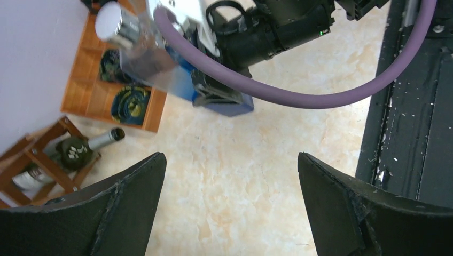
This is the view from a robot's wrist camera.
Query: How far forward until the jaws are level with the wine bottle near (75, 153)? (in inches)
Result: 7.0 inches or so.
Query: is the wine bottle near (75, 153) on the gripper's right side
Yes or no?
Result: no
